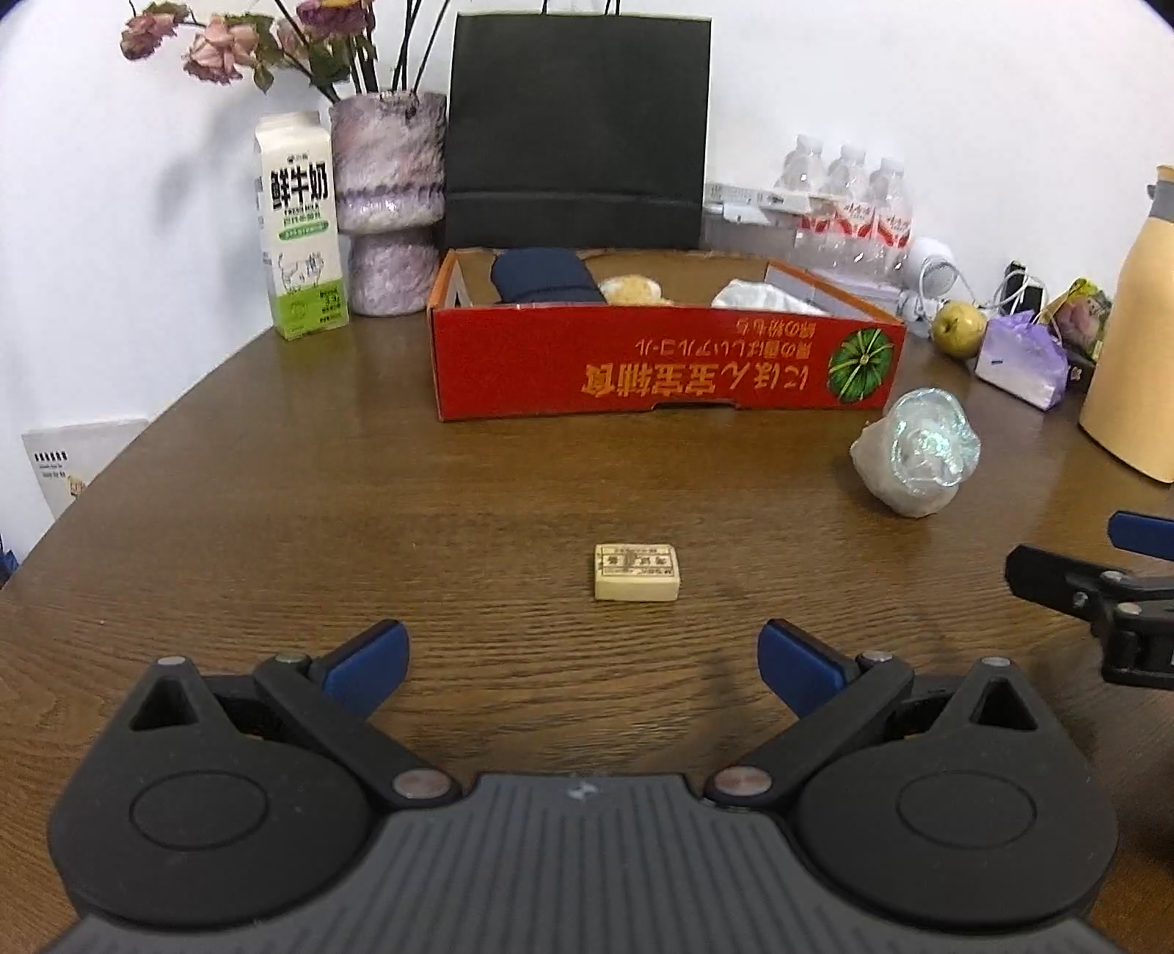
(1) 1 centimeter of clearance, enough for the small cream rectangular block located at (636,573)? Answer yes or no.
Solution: No
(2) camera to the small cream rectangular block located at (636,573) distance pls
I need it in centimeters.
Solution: 20.1 centimeters
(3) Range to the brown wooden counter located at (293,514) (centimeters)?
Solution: 24.4 centimeters
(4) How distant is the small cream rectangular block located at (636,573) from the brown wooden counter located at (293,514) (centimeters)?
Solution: 17.0 centimeters
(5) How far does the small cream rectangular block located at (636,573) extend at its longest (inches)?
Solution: 1.3 inches
